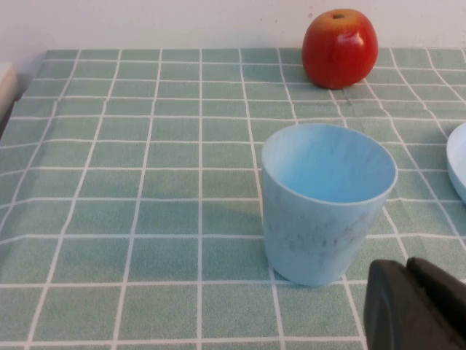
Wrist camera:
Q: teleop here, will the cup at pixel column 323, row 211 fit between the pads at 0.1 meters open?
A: yep
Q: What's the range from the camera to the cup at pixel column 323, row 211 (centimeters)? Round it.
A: ~24 centimeters
